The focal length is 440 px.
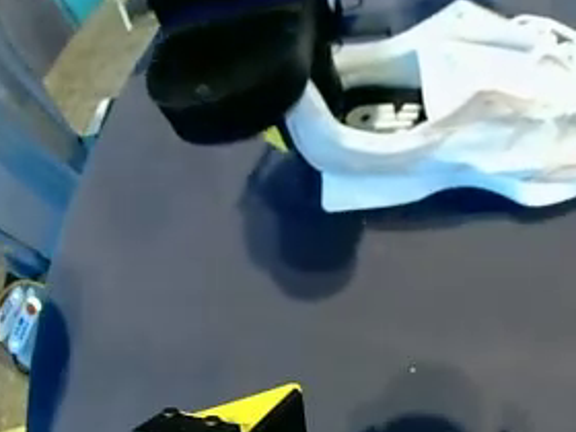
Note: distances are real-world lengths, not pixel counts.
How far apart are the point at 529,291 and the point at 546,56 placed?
0.17m

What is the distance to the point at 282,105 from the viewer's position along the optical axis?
16.5 cm

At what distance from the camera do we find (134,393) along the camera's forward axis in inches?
13.75

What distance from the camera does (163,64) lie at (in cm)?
17.5

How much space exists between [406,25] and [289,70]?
0.32m

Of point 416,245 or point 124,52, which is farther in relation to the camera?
point 124,52

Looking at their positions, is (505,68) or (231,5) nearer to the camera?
(231,5)

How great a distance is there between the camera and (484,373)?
266 millimetres

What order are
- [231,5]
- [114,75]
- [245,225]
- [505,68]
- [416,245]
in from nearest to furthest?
[231,5] < [505,68] < [416,245] < [245,225] < [114,75]

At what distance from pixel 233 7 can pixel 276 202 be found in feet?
0.71

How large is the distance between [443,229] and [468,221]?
0.068 ft

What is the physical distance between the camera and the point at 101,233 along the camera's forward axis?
42.8cm

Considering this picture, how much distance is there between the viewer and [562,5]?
14.85 inches

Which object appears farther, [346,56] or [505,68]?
[346,56]

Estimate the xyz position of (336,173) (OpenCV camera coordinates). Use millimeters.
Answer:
(33, -28, 295)

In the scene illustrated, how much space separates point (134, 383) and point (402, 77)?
333 millimetres

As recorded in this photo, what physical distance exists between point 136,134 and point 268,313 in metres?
0.26

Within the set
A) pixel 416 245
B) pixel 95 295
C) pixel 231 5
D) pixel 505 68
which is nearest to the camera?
pixel 231 5

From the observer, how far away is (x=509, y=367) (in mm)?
261

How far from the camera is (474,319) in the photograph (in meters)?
0.28

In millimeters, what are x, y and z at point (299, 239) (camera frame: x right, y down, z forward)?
(9, 19, 352)

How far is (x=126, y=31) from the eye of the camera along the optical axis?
197.8cm

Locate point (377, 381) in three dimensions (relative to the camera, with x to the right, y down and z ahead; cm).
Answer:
(5.8, 11.8, 28.9)
